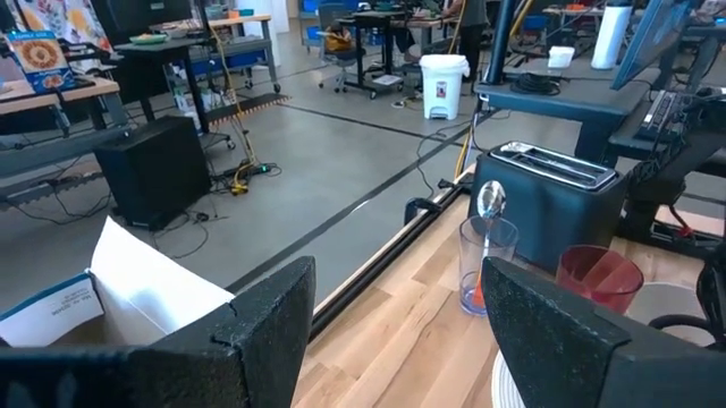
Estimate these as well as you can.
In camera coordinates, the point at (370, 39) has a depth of 4.8 m.
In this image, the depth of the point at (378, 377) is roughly 0.5 m.
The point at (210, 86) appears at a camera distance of 3.8 m.
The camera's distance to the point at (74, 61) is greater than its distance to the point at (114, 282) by 2.1 m.
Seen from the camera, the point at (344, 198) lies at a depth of 2.5 m.
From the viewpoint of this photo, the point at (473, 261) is 0.5 m away.
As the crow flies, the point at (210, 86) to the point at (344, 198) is 2.3 m.
